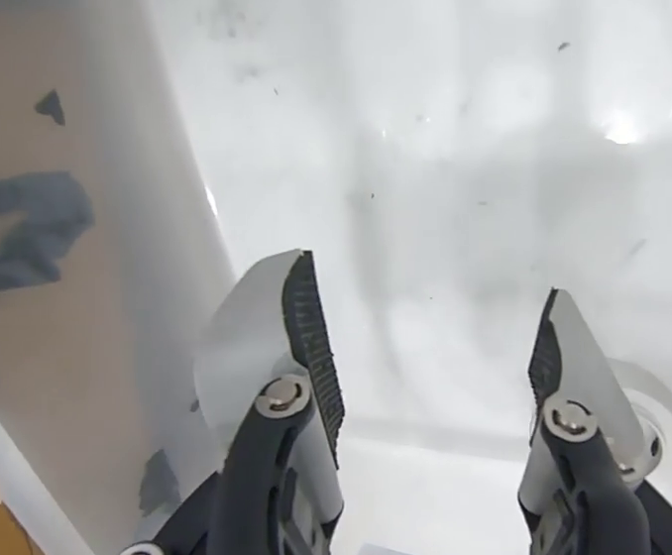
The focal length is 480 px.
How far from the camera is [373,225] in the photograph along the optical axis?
0.161m

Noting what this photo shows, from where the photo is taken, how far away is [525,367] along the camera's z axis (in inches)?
6.26

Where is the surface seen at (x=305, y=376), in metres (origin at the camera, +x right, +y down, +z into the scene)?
(-0.006, 0.021, 0.105)

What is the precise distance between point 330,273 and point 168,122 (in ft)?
0.242

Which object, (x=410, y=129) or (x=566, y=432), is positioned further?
(x=410, y=129)

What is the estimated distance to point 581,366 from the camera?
0.098 meters

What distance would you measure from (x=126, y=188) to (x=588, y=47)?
14.0cm

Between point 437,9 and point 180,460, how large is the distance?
0.171 metres

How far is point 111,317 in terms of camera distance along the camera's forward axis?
0.158 metres

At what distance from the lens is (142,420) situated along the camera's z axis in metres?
0.168

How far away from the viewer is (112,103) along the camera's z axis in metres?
0.154

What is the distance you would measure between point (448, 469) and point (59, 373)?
0.147 metres

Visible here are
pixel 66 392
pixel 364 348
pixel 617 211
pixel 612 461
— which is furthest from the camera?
pixel 364 348

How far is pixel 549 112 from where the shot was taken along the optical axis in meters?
0.122

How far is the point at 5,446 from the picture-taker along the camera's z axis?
132mm

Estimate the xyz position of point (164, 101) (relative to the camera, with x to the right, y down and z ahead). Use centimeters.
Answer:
(-5.6, -5.8, 16.9)

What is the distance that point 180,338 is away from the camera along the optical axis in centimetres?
18.1

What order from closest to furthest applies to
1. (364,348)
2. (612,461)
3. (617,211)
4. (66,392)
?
(612,461) < (617,211) < (66,392) < (364,348)

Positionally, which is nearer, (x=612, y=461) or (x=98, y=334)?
(x=612, y=461)

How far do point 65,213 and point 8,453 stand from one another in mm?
65

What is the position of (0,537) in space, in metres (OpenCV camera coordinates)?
(-0.284, 0.219, 0.421)

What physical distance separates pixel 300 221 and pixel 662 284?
12.0 cm

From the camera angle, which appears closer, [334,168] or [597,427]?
[597,427]
